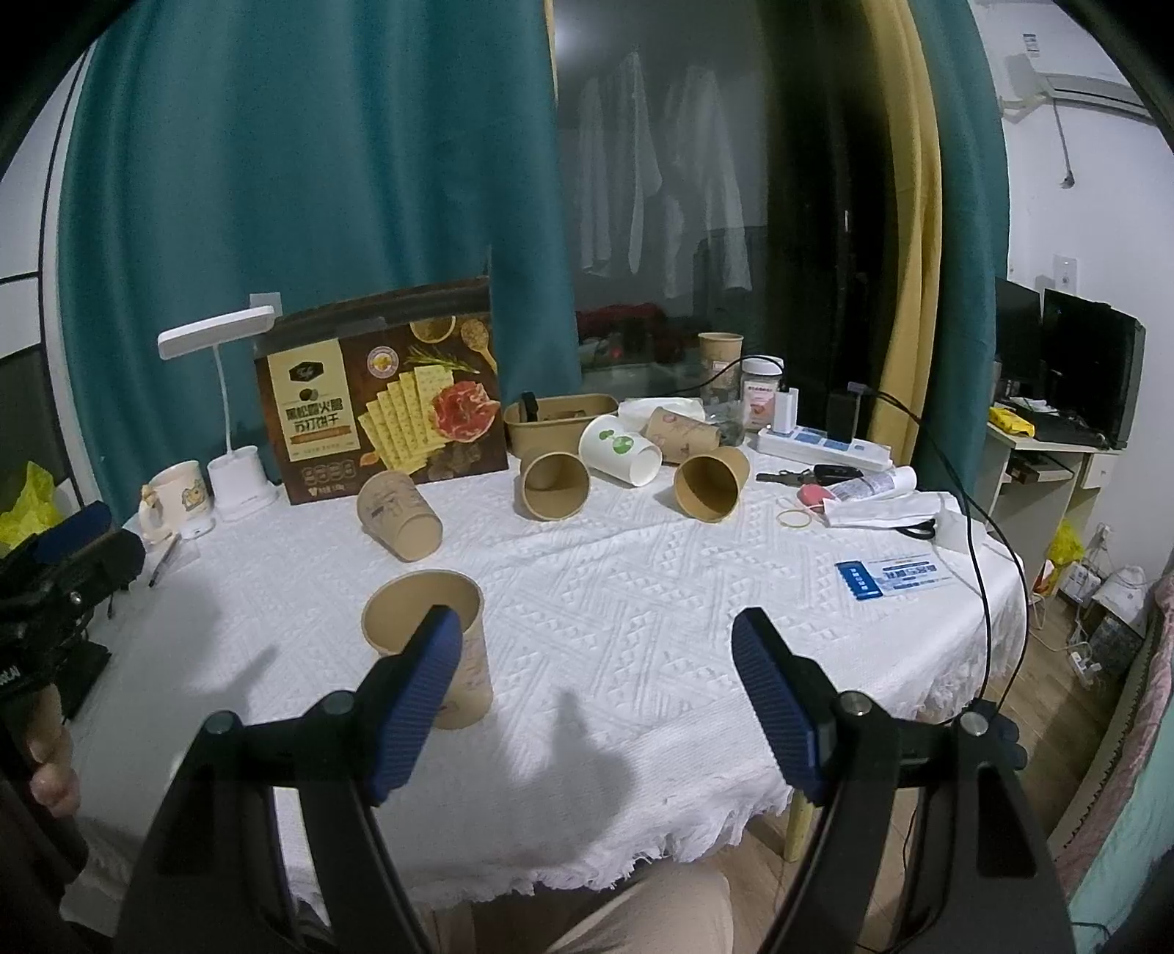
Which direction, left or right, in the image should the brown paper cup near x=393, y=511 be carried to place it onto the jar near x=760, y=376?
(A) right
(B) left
A
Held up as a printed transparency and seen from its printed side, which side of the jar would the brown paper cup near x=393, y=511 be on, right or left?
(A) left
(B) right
A
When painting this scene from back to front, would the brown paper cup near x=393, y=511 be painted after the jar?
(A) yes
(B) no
A
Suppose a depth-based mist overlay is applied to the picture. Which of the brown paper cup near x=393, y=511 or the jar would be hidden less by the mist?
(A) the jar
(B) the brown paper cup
B
